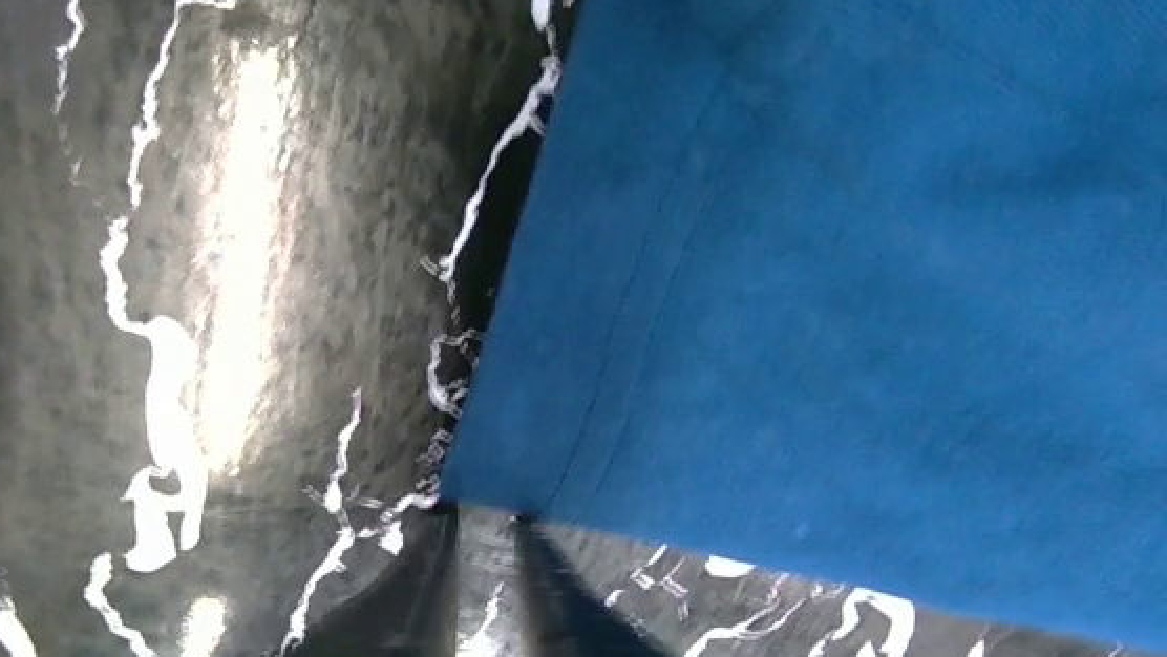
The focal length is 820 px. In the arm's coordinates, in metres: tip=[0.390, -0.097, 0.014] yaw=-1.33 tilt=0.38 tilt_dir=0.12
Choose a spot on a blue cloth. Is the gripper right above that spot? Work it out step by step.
Blue cloth: pixel (828, 324)
Spot straight below the gripper: (487, 529)
Offset right in the image ≈ 0.053 m
Offset up in the image ≈ 0.043 m
Image right, in the arm's axes = (cos(yaw), sin(yaw)) = (cos(-1.33), sin(-1.33)) = (0.238, -0.971)
Image up, in the arm's axes = (-sin(yaw), cos(yaw)) = (0.971, 0.238)
Move = offset right × image right + offset up × image up = 0.053 × (0.238, -0.971) + 0.043 × (0.971, 0.238) = (0.054, -0.041) m
Target = tip + move = (0.390, -0.097) + (0.054, -0.041) = (0.444, -0.138) m
Distance to move = √(0.054² + (-0.041)²) = 0.068 m
Lined up (within 0.02 m)? 0.068 ≥ 0.02, so no
